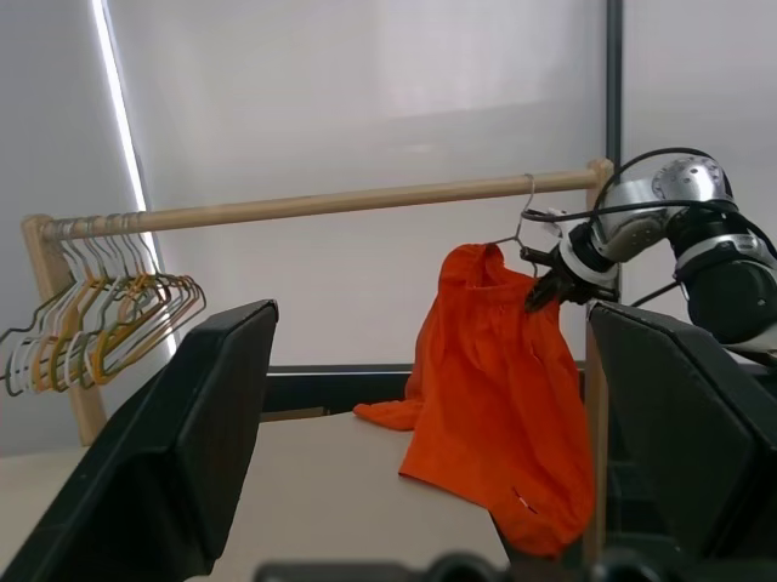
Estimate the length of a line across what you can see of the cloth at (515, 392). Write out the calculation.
Physical span ≈ 22.6 cm
Edges: (452, 492), (558, 325)
Span in the image = sqrt((558 - 452)^2 + (492 - 325)^2) = 198 px
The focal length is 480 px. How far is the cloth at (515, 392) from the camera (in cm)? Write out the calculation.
Depth = focal length * physical span / span in the image = 480 * 22.6 / 198 = 54.8 cm
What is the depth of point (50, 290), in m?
0.654
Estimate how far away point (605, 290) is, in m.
0.507
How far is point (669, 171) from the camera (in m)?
0.425
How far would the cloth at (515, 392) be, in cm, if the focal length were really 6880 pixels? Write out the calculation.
Depth = focal length * physical span / span in the image = 6880 * 22.6 / 198 = 785.3 cm
